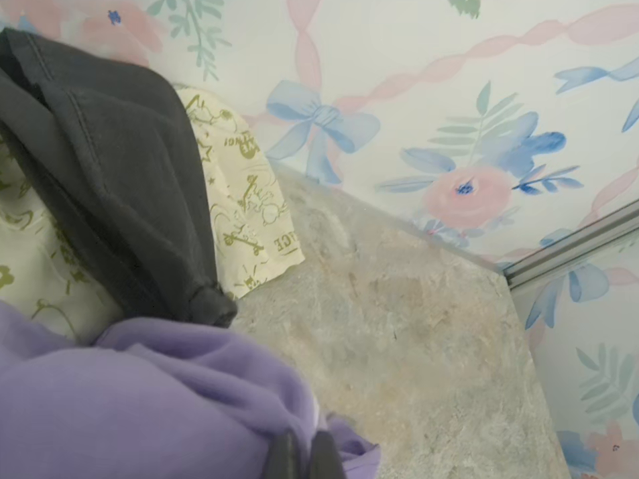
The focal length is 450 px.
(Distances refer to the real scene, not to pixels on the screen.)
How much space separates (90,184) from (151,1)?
0.773 ft

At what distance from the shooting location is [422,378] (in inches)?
21.21

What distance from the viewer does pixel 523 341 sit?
733 millimetres

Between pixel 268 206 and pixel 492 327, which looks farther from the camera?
pixel 492 327

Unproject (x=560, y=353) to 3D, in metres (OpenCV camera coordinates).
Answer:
(0.393, 0.170, 0.771)

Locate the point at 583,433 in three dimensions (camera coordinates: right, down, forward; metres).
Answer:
(0.395, 0.269, 0.719)

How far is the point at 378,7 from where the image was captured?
418 millimetres

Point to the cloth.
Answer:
(84,414)

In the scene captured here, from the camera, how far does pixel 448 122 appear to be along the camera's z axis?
0.548 meters

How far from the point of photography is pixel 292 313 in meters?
0.457

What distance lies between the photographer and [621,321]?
713 millimetres

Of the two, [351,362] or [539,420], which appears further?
[539,420]

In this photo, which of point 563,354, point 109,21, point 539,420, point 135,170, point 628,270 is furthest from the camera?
point 563,354

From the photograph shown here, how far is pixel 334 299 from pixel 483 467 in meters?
0.250

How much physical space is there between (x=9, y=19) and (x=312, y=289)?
0.379 m

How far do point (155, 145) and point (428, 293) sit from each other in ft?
1.424

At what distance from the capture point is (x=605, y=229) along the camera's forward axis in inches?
28.96

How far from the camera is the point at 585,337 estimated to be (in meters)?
0.747
